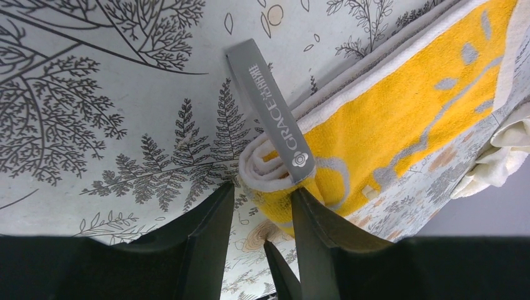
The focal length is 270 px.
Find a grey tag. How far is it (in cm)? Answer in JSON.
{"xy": [258, 85], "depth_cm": 10.7}
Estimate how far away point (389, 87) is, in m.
0.14
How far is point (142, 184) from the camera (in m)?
0.12
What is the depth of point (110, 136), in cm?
9.5
